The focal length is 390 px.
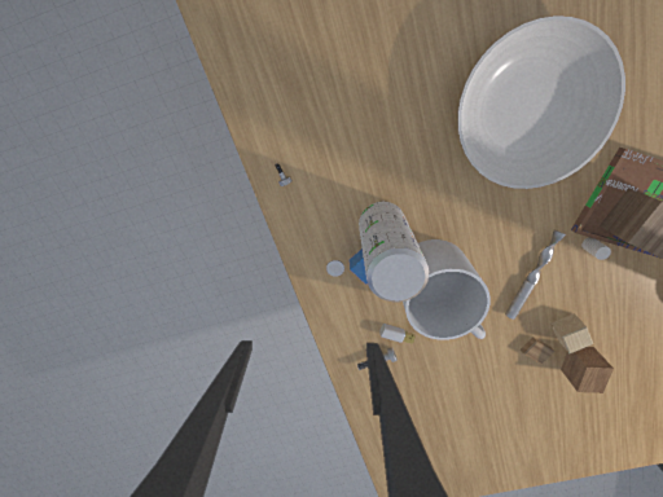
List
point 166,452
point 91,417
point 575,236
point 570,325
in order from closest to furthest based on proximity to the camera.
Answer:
point 166,452
point 575,236
point 570,325
point 91,417

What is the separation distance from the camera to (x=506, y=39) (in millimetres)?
348

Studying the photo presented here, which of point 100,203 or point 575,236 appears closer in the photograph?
point 575,236

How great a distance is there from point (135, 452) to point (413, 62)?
177.5cm

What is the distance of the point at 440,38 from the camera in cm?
37.4

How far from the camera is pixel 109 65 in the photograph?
981 millimetres

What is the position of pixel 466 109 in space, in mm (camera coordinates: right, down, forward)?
(133, -136, 382)

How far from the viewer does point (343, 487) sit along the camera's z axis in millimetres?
1639

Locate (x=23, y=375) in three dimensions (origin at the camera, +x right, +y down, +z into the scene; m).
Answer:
(-1.108, 0.460, 1.406)

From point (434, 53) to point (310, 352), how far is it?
1127mm

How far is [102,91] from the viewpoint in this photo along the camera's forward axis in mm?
1006

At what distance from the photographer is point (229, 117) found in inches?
15.97

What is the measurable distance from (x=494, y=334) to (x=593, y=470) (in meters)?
0.333

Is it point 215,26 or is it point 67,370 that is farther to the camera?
point 67,370

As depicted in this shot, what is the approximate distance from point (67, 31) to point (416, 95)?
98.9 centimetres

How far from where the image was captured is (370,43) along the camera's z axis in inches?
14.81

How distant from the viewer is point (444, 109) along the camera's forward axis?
1.313 feet
